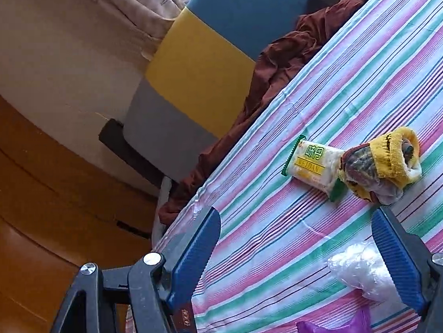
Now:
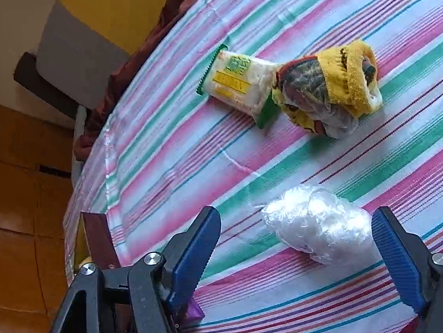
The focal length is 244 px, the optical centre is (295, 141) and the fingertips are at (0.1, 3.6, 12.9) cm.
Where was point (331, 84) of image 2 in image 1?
[379, 163]
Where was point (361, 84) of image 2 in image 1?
[400, 161]
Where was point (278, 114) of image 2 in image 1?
[346, 190]
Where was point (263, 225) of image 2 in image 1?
[330, 275]
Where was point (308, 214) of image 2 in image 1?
[361, 259]
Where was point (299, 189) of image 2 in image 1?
[358, 245]
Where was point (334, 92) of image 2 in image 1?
[381, 169]
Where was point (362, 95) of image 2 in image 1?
[401, 169]
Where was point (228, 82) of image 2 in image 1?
[307, 166]
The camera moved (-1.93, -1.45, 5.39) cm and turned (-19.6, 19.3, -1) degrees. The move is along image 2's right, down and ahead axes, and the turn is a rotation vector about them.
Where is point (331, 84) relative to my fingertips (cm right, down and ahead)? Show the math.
In image 1: (379, 163)
Lens distortion: too large to triangulate
Estimated depth ≈ 14.0 cm
Right of the camera ≈ 2.2 cm
Down from the camera ≈ -3.4 cm
Offset = (right, down, depth) - fingertips = (2.2, -3.4, 14.0) - (0.1, 3.6, 12.9) = (2.1, -7.0, 1.1) cm
Would the fingertips close on that exact spot? no
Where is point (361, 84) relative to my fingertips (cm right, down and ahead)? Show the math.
In image 1: (400, 161)
Lens distortion: too large to triangulate
Estimated depth ≈ 13.4 cm
Right of the camera ≈ 3.8 cm
Down from the camera ≈ -3.3 cm
Offset = (right, down, depth) - fingertips = (3.8, -3.3, 13.4) - (0.1, 3.6, 12.9) = (3.7, -6.9, 0.5) cm
Would the fingertips close on that exact spot? no
